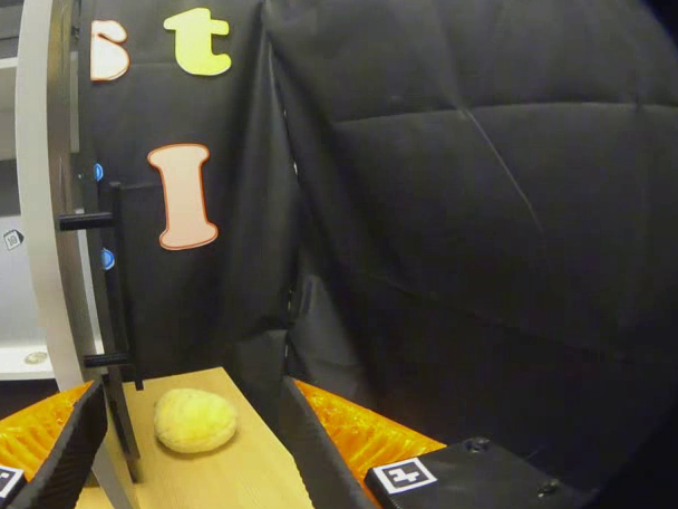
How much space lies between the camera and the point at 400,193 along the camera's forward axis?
2.264ft

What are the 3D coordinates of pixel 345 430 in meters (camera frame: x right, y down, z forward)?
(0.008, 0.066, 0.110)

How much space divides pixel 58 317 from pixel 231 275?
0.875 m

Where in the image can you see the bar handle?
[122,286]

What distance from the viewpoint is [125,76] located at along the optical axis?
664 mm

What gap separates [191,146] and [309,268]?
19.92 inches

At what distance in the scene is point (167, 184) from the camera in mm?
788

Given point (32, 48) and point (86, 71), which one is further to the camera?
point (86, 71)

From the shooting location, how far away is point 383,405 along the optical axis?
85.1cm

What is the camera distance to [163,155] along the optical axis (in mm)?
769

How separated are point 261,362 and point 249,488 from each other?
53.8cm

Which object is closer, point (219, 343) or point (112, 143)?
point (112, 143)

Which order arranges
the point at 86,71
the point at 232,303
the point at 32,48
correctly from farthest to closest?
the point at 232,303 > the point at 86,71 > the point at 32,48

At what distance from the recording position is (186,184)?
82.5 centimetres

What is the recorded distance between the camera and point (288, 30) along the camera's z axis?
2.725ft

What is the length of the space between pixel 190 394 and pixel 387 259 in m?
0.522

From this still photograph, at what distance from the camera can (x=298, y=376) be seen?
103.0cm

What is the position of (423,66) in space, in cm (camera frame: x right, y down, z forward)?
(19.3, -37.2, 57.2)
